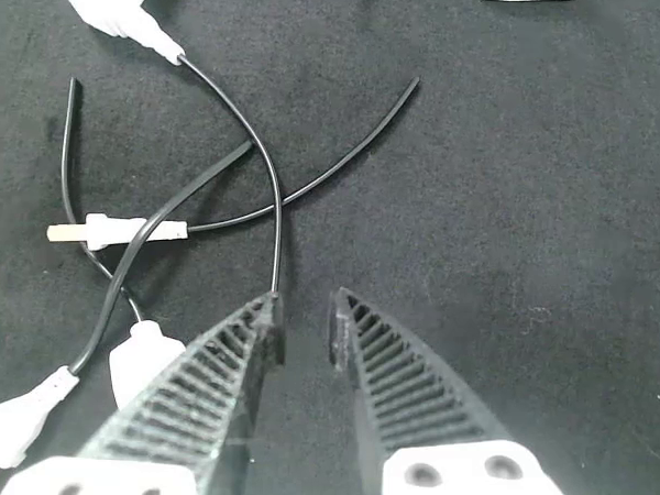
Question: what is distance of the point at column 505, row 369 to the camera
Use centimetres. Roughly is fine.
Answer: Its depth is about 20 centimetres.

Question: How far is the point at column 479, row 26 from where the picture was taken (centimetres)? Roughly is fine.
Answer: I'd say 24 centimetres.

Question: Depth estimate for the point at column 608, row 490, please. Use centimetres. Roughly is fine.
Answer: 19 centimetres, roughly.

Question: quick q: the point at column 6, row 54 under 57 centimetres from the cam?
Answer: Yes.

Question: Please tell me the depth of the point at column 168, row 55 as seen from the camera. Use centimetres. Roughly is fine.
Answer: It's about 23 centimetres away.

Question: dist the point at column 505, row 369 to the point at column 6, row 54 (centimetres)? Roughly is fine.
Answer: My estimate is 27 centimetres.

